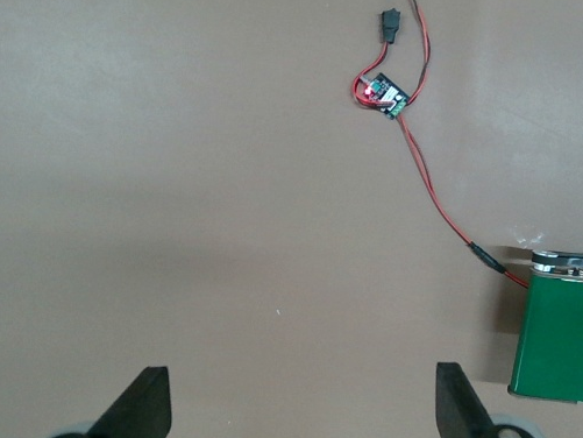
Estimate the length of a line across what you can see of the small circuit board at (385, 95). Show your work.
Actual span ≈ 5.1 cm
Edge pixels: (370, 81), (401, 110)
Span in the image = √((401 - 370)² + (110 - 81)²) = 42 px
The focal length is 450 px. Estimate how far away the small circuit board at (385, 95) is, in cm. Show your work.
Depth = focal length · actual span / span in the image = 450 · 5.1 / 42 = 54.6 cm
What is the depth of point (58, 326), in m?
0.588
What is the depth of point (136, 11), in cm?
53.9
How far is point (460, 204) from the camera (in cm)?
57.9
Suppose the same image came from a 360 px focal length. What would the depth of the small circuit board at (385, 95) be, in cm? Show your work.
Depth = focal length · actual span / span in the image = 360 · 5.1 / 42 = 43.7 cm
